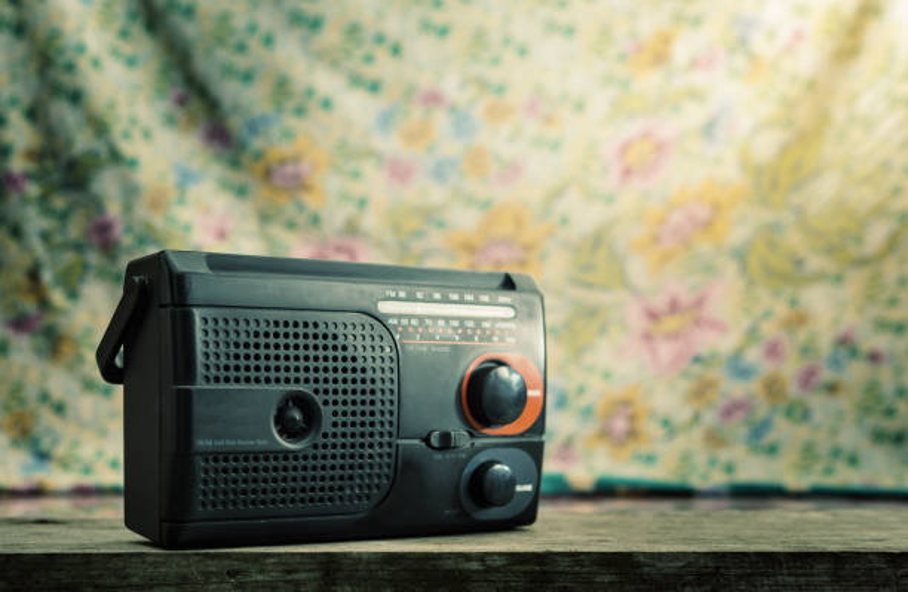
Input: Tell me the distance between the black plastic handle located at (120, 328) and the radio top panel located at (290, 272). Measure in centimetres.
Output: approx 9.0 cm
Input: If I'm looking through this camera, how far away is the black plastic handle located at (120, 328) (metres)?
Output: About 0.754 m from the camera.
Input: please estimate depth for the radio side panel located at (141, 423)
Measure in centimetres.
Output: The radio side panel located at (141, 423) sits about 75.2 cm away.
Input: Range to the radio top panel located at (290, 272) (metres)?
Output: About 0.767 m from the camera.
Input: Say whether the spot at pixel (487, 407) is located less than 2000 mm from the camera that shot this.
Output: yes
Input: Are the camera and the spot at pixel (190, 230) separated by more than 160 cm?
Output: no
